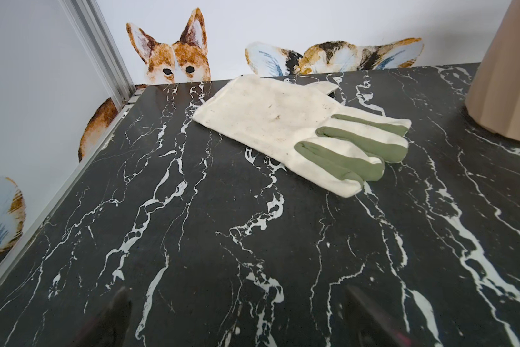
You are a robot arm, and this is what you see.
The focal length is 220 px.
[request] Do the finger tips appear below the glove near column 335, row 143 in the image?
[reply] Yes.
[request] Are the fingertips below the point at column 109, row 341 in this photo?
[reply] No.
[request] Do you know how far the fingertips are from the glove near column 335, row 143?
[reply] Roughly 20.2cm.
